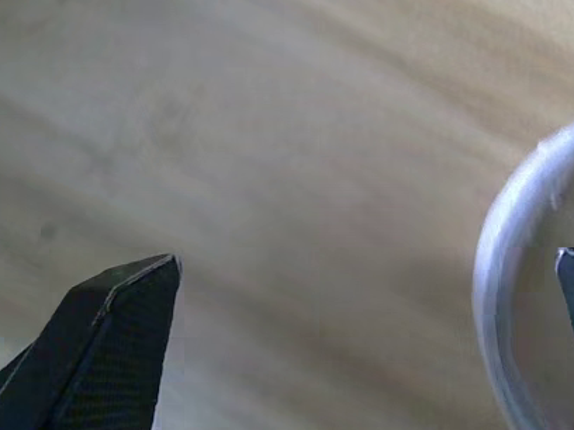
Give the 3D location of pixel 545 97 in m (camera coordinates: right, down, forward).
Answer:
(0.054, -0.025, 0.114)

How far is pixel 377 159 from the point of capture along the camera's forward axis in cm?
12.1

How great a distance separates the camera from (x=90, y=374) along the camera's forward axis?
0.066 meters

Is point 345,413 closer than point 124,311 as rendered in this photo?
No

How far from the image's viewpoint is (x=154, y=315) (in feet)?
0.293

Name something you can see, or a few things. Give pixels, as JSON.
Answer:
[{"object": "cream-white tape roll", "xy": [531, 309]}]

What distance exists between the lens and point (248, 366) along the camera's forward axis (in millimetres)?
129

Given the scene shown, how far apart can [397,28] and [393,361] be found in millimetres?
74

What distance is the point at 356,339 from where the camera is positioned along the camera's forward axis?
125 mm

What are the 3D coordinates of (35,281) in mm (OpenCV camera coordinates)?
(-61, 16, 137)

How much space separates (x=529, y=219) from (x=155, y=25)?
0.093m

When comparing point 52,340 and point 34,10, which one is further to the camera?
point 34,10

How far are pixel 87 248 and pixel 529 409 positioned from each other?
0.107 meters

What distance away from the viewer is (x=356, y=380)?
12.5 cm

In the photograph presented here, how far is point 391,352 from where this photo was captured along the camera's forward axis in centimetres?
12.3

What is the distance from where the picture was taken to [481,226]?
11.7 centimetres

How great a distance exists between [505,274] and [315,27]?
0.067 m

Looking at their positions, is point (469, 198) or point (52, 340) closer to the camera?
point (52, 340)
